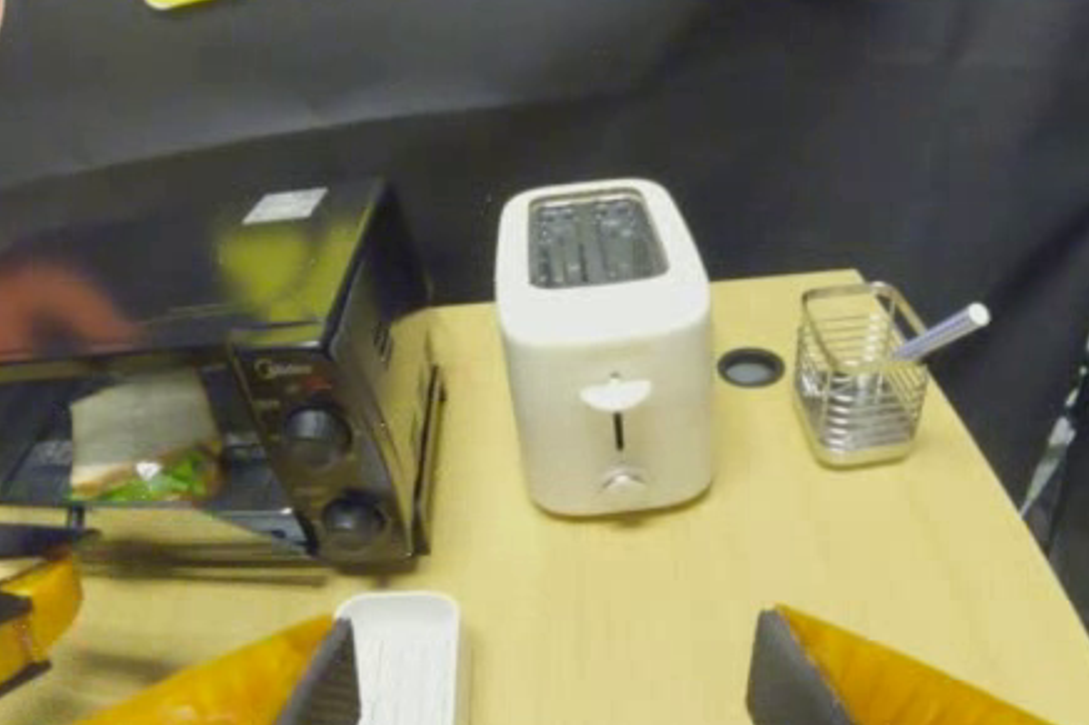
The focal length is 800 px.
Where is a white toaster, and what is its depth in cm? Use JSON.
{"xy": [604, 285], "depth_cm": 46.3}
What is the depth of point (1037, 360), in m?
0.883
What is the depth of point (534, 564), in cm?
47.9
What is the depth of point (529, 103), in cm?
76.5
